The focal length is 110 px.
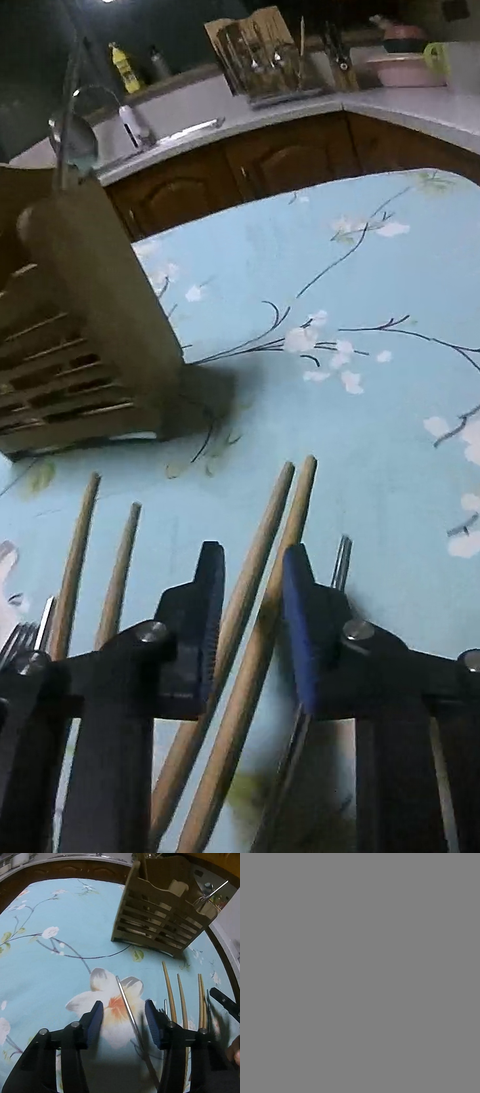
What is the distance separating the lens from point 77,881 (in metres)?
0.294

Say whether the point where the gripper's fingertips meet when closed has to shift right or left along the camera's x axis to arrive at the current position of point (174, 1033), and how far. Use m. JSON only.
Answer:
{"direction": "right", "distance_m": 0.033}

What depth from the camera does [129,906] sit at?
0.443 ft

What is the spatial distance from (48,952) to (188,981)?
0.257 m

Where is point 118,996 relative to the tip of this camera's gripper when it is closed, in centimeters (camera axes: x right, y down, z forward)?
(-0.5, -0.5, 1.8)

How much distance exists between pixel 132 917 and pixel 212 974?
0.905 ft

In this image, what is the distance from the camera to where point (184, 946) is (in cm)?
19.2

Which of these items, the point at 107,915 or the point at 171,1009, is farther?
the point at 107,915

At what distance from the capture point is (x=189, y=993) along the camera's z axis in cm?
18.6

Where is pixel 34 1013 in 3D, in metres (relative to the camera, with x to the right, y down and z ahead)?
(-0.105, 0.049, 0.104)

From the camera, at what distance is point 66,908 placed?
20.6cm

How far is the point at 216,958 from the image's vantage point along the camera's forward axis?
306 mm

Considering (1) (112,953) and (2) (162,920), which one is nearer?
(2) (162,920)

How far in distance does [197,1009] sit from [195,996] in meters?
0.027

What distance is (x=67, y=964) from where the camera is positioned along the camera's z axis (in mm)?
148

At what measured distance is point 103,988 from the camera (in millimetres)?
148

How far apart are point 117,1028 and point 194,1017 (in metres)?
0.144

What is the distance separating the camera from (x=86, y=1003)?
0.132 m

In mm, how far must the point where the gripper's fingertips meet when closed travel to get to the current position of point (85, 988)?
52

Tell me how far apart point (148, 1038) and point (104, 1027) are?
2.40 inches

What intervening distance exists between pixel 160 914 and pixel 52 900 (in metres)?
0.261

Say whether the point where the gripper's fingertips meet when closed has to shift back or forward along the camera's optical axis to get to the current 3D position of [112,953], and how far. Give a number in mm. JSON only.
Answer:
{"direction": "forward", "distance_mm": 49}

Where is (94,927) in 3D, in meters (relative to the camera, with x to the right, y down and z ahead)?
(-0.047, -0.085, 0.197)

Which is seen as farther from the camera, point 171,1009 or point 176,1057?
point 171,1009

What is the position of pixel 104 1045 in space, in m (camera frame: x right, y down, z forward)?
(-0.019, 0.085, 0.113)

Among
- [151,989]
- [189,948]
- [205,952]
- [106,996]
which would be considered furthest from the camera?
[205,952]

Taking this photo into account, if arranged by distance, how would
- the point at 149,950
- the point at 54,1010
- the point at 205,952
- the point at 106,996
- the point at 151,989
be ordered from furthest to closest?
1. the point at 205,952
2. the point at 149,950
3. the point at 151,989
4. the point at 106,996
5. the point at 54,1010
